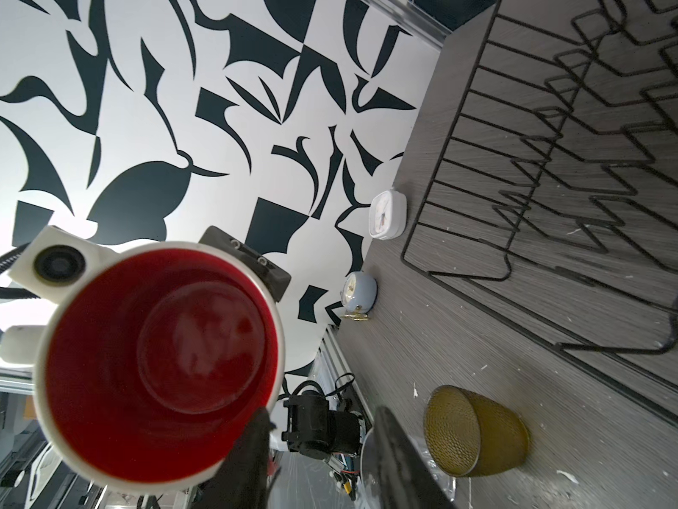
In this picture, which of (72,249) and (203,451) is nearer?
(203,451)

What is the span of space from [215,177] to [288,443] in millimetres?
530

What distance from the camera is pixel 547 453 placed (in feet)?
0.90

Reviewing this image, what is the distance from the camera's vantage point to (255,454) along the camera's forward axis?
0.243ft

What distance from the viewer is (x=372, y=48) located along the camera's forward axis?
2.204 feet

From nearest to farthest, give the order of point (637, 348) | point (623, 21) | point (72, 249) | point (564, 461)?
point (72, 249) → point (637, 348) → point (564, 461) → point (623, 21)

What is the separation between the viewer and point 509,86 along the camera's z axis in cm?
44.3

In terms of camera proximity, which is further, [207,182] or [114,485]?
[207,182]

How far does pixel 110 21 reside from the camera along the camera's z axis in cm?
52.0

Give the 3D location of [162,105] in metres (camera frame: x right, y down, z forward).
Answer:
(-0.370, -0.292, 0.577)

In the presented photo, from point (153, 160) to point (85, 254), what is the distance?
547mm

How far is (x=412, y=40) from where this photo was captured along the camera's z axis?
2.269ft

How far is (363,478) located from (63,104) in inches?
31.86

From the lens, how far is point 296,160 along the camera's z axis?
686mm

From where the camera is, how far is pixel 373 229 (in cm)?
64.7

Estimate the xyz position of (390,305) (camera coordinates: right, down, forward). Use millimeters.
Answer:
(98, 95, 571)

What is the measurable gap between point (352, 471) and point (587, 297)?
1.426 ft
